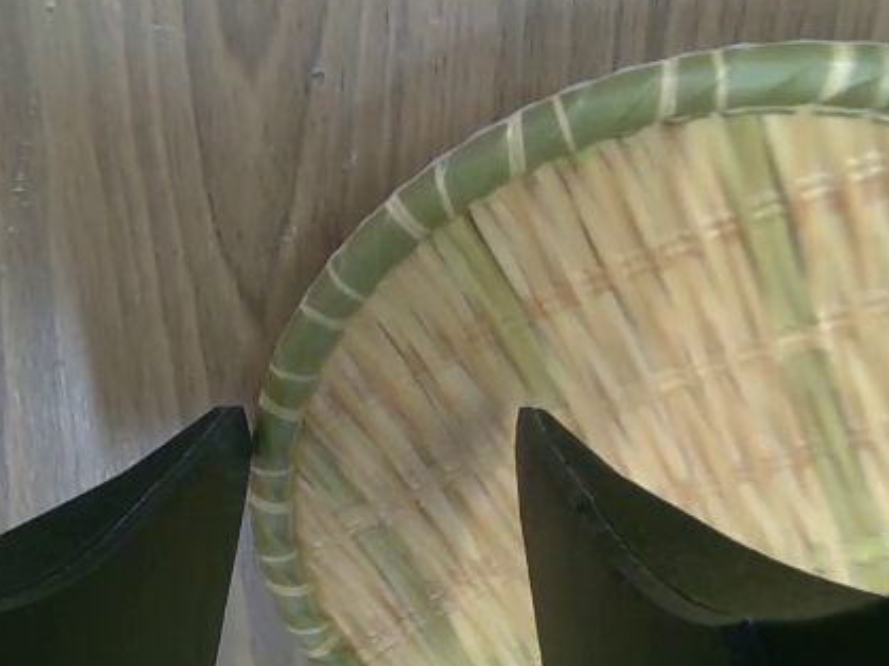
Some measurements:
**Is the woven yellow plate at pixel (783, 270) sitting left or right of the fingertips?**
right

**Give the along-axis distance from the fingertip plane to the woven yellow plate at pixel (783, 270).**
2.8cm

